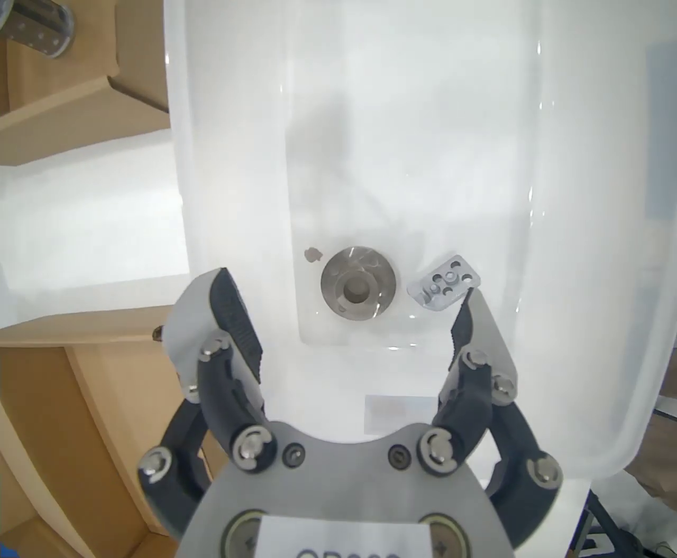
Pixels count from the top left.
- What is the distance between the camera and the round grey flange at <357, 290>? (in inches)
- 7.4 in
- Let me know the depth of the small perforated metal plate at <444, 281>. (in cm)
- 18.1 cm
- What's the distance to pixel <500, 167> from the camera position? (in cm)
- 16.2 cm
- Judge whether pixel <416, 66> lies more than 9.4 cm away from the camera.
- yes
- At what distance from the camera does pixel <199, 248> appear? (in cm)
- 19.7 cm
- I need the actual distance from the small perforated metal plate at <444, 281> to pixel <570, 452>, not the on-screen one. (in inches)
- 8.0 in
